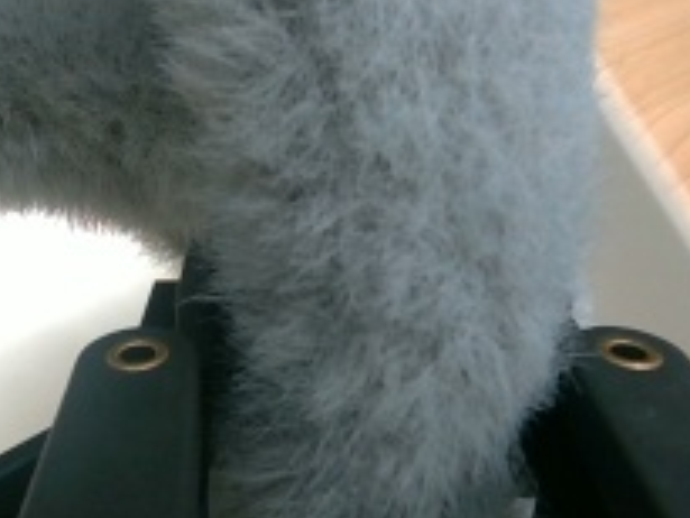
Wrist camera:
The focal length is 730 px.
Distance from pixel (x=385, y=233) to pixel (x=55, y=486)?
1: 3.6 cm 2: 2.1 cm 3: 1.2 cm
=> 1
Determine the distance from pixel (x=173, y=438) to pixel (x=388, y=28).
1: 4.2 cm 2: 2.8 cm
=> 1
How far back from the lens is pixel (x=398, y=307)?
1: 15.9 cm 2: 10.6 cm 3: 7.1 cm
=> 3
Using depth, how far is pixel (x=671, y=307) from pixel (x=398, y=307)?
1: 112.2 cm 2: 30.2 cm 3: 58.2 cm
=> 2
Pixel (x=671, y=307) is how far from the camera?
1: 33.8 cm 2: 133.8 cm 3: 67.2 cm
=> 1
